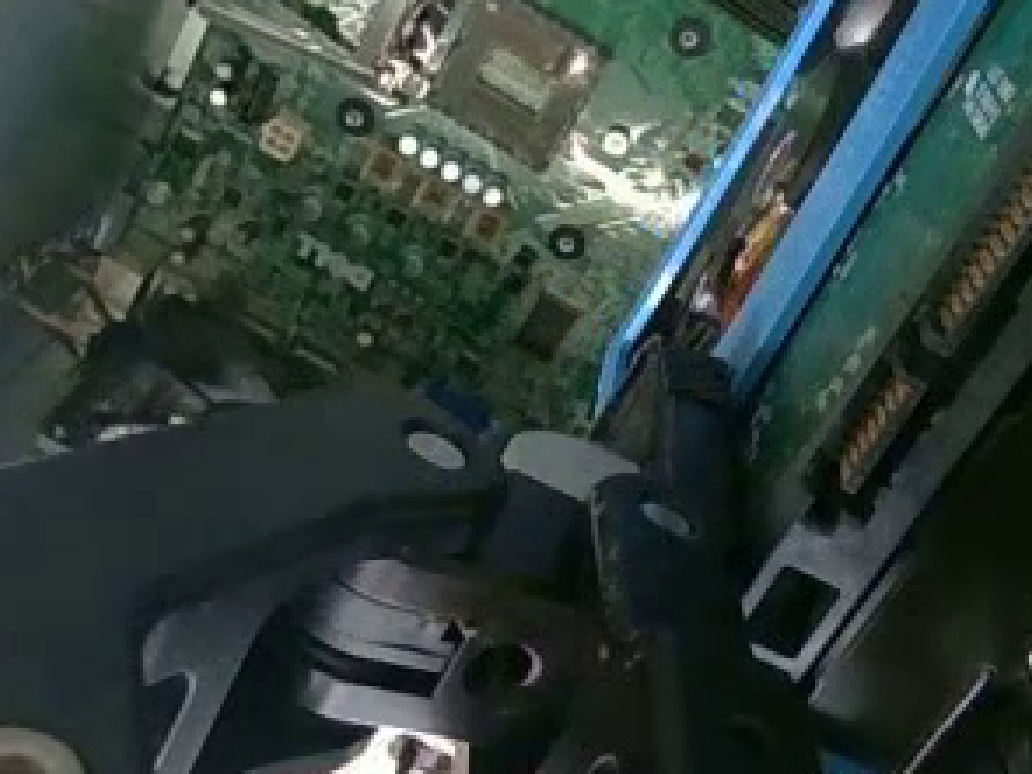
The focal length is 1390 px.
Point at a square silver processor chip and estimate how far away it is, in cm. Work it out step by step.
Position in the image: (519, 75)
Opposite edges: (457, 42), (577, 114)
Apparent span = sqrt((577 - 457)^2 + (114 - 42)^2) = 140 px
Real span: about 4.1 cm
Depth = focal length * real span / apparent span = 1390 * 4.1 / 140 = 40.7 cm
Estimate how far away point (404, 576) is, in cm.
10.4
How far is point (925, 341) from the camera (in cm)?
12.0
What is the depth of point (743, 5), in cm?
39.8
